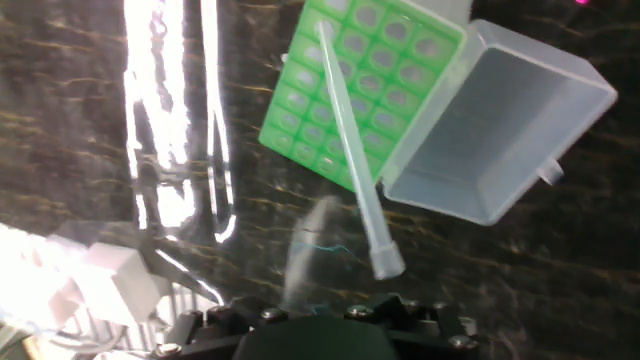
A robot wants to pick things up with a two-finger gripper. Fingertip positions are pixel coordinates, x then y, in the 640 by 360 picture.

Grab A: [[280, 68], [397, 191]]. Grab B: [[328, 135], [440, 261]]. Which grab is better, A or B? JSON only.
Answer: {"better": "B", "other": "finger_hits_object"}

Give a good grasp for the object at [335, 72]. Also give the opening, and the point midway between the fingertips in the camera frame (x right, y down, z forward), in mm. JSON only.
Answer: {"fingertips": [[286, 101], [422, 236]], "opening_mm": 90, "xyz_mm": [16, -2, 207]}

